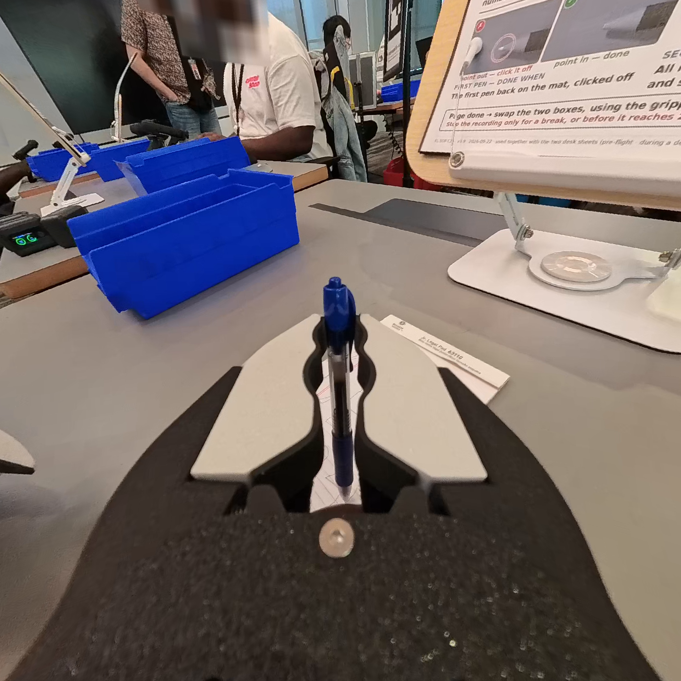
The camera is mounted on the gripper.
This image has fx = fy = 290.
From the viewpoint of this photo, the tilted instruction board at pixel column 552, row 92 is 20.2 cm away.
From the viewpoint, point column 604, row 88 is farther than the blue pen at pixel column 341, row 405 by approximately 4.4 cm.
Seen from the camera, point column 249, row 264 lies at a depth of 44.4 cm.
In this image, the depth of point column 155, row 59 is roughly 212.6 cm.
The distance between the lens and point column 56, row 504 is 20.8 cm.
